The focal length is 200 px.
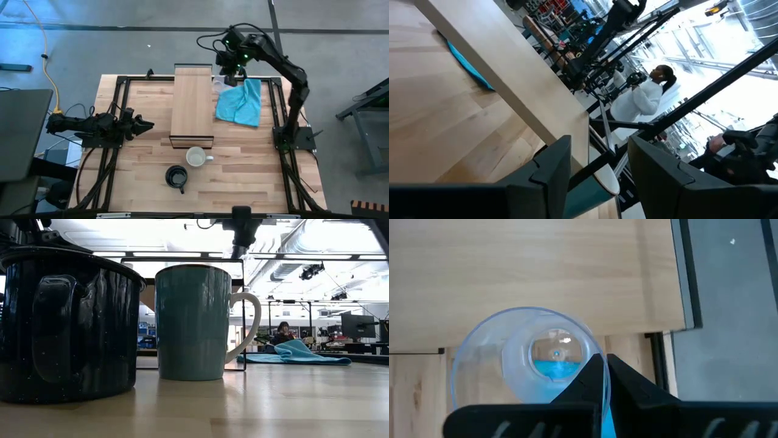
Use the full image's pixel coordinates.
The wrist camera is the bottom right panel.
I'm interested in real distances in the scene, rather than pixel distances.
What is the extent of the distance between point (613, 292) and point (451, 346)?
216mm

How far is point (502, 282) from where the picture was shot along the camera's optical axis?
255 millimetres

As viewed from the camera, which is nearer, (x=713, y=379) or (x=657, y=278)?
(x=657, y=278)

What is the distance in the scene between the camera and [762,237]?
1351 mm

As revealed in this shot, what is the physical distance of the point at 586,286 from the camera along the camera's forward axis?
26.4 cm

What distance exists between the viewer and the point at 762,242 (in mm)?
1346

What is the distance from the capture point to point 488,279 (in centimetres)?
25.4

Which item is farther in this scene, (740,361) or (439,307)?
(740,361)

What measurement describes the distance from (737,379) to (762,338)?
0.32 metres

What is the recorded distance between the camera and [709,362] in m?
1.21

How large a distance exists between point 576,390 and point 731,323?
1.50m

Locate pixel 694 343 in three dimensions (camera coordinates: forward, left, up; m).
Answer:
(1.215, -0.663, -0.087)

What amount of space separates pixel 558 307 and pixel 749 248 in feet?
5.42

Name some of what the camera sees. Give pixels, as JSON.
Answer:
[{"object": "glass", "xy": [526, 362]}]

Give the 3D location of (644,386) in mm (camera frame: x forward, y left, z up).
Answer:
(69, -20, -20)

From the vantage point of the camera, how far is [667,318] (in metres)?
0.27

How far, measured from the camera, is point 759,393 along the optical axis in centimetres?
120.3

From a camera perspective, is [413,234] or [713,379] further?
[713,379]
